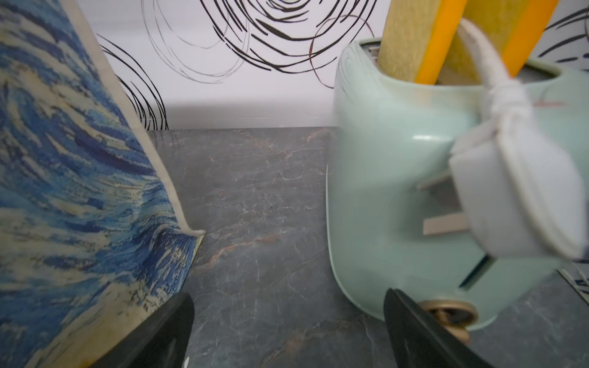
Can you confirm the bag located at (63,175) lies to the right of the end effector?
No.
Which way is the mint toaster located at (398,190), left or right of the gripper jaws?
Right.
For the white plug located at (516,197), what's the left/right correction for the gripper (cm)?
Right 5.5 cm.
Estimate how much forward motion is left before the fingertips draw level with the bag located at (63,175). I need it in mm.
44 mm.
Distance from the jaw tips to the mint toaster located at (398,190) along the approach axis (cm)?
2.3 cm.
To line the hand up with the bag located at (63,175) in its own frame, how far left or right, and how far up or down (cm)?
Left 13.1 cm / up 3.9 cm.
